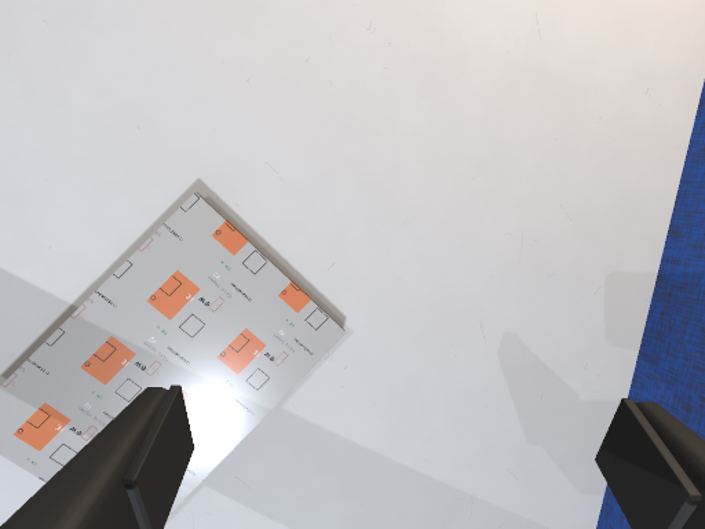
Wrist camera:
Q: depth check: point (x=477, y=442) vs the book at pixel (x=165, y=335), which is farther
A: Point (x=477, y=442).
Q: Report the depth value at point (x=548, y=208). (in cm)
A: Around 42.3 centimetres.
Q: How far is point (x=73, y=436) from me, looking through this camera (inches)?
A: Around 13.6 inches.
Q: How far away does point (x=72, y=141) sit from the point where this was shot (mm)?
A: Around 322 millimetres.
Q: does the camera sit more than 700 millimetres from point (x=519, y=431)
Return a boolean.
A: False
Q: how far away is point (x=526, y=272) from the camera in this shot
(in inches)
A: Around 16.9 inches.
